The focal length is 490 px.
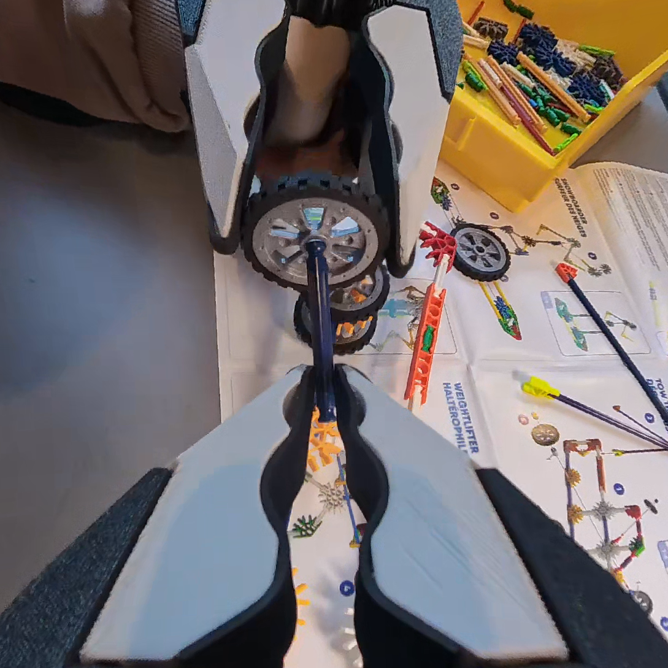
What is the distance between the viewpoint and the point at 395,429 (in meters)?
0.104

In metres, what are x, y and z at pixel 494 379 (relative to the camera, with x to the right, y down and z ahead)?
(0.095, 0.030, 0.292)

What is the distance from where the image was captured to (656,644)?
5.9 cm

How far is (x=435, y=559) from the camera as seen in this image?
0.234 ft

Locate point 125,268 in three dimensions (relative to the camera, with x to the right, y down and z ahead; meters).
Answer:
(-0.114, -0.032, 0.280)

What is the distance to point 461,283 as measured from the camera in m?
0.332

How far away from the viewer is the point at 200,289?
28.2cm

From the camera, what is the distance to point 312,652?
187mm

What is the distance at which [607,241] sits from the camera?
389mm

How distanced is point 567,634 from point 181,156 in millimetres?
342

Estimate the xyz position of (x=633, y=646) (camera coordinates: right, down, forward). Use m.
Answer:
(0.039, 0.041, 0.058)

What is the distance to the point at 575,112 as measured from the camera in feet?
1.522

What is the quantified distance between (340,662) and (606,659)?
0.543ft

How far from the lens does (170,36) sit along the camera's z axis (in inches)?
11.40
